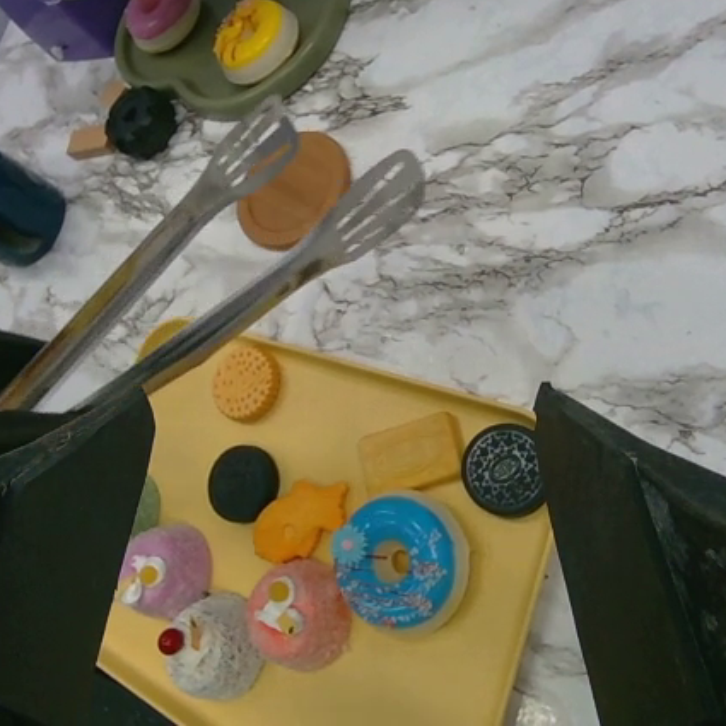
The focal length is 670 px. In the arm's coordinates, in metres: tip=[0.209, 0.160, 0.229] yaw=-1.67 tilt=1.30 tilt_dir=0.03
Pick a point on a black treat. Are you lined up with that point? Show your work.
Black treat: at (503, 479)
Spot straight below the gripper: (555, 512)
Gap right in the image ≈ -0.021 m
Gap up in the image ≈ 0.016 m
Image right, in the arm's axes = (cos(yaw), sin(yaw)) = (cos(-1.67), sin(-1.67)) = (-0.099, -0.995)
Image up, in the arm's axes = (-sin(yaw), cos(yaw)) = (0.995, -0.099)
Move = gap right × image right + gap up × image up = -0.021 × (-0.099, -0.995) + 0.016 × (0.995, -0.099) = (0.018, 0.019) m
Goal = tip + move = (0.209, 0.160) + (0.018, 0.019) = (0.227, 0.179) m
Length of the move = √(0.018² + 0.019²) = 0.026 m
Lined up (within 0.02 m)? 0.026 ≥ 0.02, so no
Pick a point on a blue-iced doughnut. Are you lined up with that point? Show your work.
Blue-iced doughnut: at (400, 550)
Spot straight below the gripper: (555, 512)
Gap right in the image ≈ -0.071 m
Gap up in the image ≈ -0.016 m
Image right, in the arm's axes = (cos(yaw), sin(yaw)) = (cos(-1.67), sin(-1.67)) = (-0.099, -0.995)
Image up, in the arm's axes = (-sin(yaw), cos(yaw)) = (0.995, -0.099)
Move = gap right × image right + gap up × image up = -0.071 × (-0.099, -0.995) + (-0.016) × (0.995, -0.099) = (-0.009, 0.072) m
Goal = tip + move = (0.209, 0.160) + (-0.009, 0.072) = (0.200, 0.232) m
Length of the move = √((-0.009)² + 0.072²) = 0.073 m
Lined up (within 0.02 m)? 0.073 ≥ 0.02, so no
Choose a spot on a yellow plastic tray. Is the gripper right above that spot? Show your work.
Yellow plastic tray: at (450, 675)
Spot straight below the gripper: (555, 512)
Gap right in the image ≈ -0.059 m
Gap up in the image ≈ -0.072 m
Image right, in the arm's axes = (cos(yaw), sin(yaw)) = (cos(-1.67), sin(-1.67)) = (-0.099, -0.995)
Image up, in the arm's axes = (-sin(yaw), cos(yaw)) = (0.995, -0.099)
Move = gap right × image right + gap up × image up = -0.059 × (-0.099, -0.995) + (-0.072) × (0.995, -0.099) = (-0.066, 0.066) m
Goal = tip + move = (0.209, 0.160) + (-0.066, 0.066) = (0.143, 0.226) m
Length of the move = √((-0.066)² + 0.066²) = 0.093 m
Lined up (within 0.02 m)? 0.093 ≥ 0.02, so no
